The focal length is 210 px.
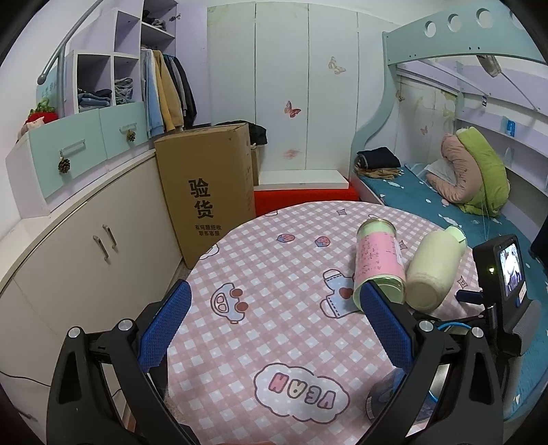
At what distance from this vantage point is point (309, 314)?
0.792 feet

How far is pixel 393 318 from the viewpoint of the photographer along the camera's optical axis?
71 mm

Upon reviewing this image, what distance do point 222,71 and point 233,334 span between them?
165.6cm

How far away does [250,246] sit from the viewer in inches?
14.35

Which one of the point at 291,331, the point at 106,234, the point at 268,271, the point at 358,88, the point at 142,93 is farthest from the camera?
the point at 358,88

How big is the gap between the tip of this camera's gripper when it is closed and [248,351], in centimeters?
13.0

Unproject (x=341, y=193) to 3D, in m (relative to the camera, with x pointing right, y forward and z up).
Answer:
(0.452, 1.367, 0.200)

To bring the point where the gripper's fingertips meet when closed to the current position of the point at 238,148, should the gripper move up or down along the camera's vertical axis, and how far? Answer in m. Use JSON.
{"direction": "up", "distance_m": 0.371}

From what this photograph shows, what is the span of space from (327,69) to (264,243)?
152.7 centimetres

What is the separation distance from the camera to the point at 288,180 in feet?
4.822

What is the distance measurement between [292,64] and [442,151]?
1.345 metres

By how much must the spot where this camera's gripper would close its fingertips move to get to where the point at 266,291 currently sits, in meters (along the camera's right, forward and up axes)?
(-0.010, 0.146, -0.058)

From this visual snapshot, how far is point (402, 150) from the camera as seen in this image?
5.060 ft

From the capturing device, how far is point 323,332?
21.8cm

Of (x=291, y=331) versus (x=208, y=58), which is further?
(x=208, y=58)

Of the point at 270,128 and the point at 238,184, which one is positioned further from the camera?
the point at 270,128

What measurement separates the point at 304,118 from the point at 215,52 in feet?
2.893

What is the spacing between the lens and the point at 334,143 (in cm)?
156.1

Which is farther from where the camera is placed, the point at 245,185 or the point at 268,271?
the point at 245,185

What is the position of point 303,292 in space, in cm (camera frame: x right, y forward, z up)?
(4.0, 27.2, -9.4)

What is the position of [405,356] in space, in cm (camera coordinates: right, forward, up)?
(4.8, 5.5, -4.9)

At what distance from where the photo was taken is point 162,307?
7.8cm

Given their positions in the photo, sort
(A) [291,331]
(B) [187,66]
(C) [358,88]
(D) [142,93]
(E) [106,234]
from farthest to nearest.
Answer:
(C) [358,88] > (B) [187,66] > (D) [142,93] > (E) [106,234] > (A) [291,331]

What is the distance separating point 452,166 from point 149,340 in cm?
173.3

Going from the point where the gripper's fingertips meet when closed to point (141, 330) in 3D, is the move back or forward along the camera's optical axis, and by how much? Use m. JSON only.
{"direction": "back", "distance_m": 0.068}

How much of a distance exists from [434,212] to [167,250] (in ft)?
5.101

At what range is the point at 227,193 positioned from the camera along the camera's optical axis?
3.327 ft
